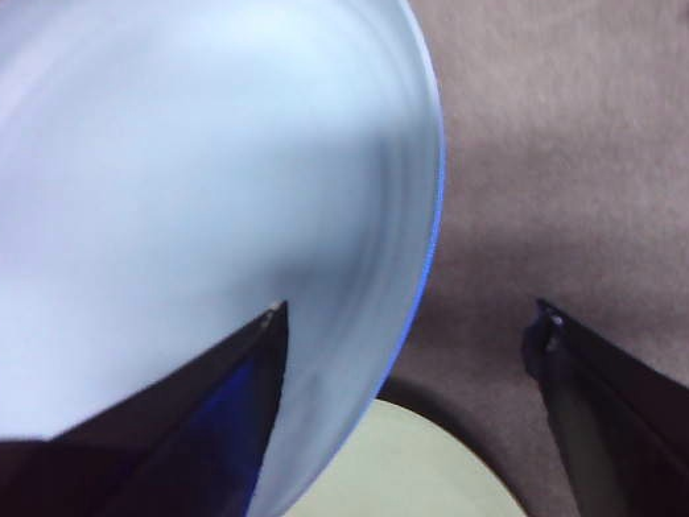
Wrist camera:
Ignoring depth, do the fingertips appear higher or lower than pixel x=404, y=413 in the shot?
Higher

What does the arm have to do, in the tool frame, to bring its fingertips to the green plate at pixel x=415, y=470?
Right by 0.001 m; down by 0.153 m; forward by 0.122 m

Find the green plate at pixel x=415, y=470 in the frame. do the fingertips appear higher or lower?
Higher

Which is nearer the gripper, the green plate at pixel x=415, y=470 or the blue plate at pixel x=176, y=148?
The blue plate

